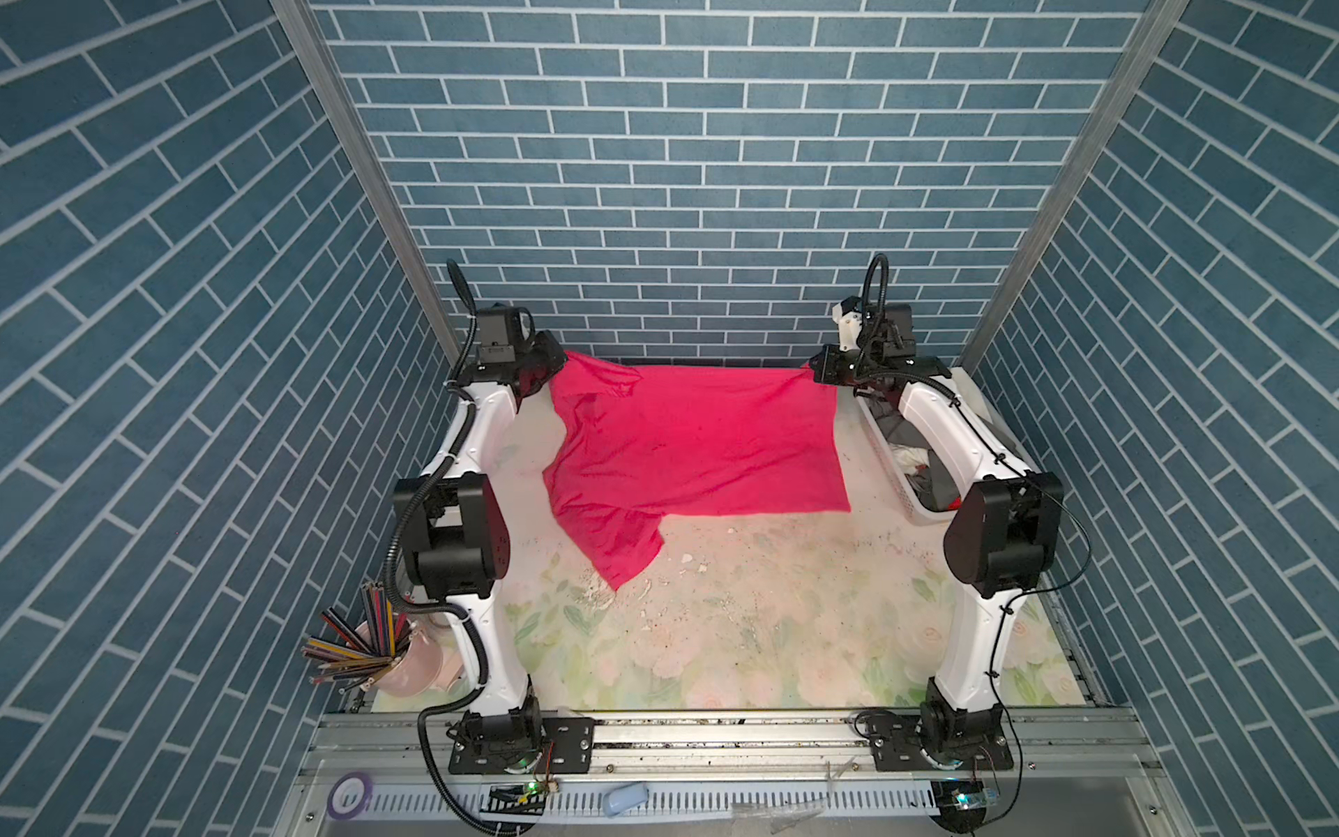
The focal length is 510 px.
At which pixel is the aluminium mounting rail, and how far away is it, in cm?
(1052, 745), 77.0 cm
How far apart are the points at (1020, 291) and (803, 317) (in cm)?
43.8
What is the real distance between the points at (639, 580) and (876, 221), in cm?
79.4
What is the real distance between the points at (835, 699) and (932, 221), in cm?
85.9
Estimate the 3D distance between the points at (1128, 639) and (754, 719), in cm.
58.8
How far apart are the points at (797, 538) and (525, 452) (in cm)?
59.1
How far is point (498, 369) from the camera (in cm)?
70.2
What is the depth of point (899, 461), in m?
0.996
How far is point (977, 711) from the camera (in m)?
0.648
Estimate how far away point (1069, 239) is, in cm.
91.5
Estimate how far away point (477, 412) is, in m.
0.627
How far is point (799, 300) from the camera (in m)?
1.099
